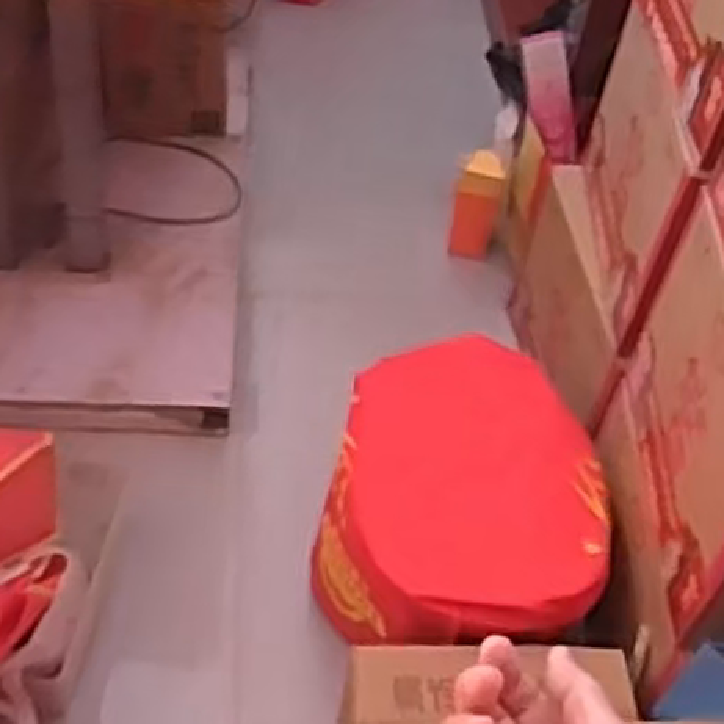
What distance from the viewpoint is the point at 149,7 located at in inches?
72.17

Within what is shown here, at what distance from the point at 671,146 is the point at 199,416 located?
782mm

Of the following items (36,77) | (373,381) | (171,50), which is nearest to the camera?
(373,381)

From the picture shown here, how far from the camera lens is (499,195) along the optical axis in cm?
200.0

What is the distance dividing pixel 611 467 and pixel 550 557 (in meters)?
0.194

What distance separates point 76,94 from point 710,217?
89.3 centimetres

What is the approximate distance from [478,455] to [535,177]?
621 mm

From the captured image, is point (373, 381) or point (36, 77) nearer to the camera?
point (373, 381)

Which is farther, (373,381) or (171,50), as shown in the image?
(171,50)

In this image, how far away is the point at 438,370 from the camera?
1.455 meters

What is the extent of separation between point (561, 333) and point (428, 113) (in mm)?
881

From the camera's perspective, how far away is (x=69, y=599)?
4.758 feet

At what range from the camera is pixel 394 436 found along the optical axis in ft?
4.737

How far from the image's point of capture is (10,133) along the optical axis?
170.7 centimetres

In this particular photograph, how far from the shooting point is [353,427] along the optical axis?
4.837ft

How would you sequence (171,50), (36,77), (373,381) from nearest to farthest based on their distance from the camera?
1. (373,381)
2. (36,77)
3. (171,50)

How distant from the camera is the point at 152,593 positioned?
1.727 meters

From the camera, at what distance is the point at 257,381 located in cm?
242.0

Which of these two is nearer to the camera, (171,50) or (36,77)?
(36,77)

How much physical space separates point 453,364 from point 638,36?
0.478 meters

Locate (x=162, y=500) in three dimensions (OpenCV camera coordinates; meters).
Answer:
(-0.288, 0.198, 1.737)

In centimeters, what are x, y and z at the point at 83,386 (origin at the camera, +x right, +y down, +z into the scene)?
(-40.9, 3.5, 175.9)

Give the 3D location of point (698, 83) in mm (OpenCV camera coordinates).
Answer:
(362, -300, 1279)
